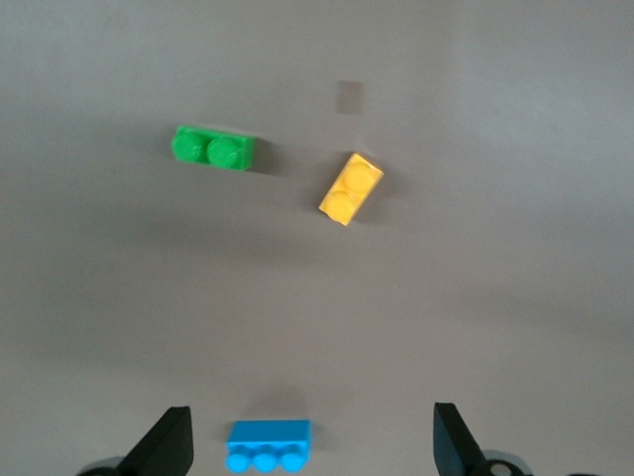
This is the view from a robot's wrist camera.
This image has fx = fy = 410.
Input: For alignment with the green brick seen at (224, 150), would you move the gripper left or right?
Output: left
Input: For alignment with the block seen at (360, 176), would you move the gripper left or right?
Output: right
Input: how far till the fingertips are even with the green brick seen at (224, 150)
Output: approximately 20.7 centimetres
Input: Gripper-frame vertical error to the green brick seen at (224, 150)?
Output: 13.9 centimetres up
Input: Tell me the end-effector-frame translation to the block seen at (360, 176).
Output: 2.7 centimetres right, 11.7 centimetres up, 21.6 centimetres forward
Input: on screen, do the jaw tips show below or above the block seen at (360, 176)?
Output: below
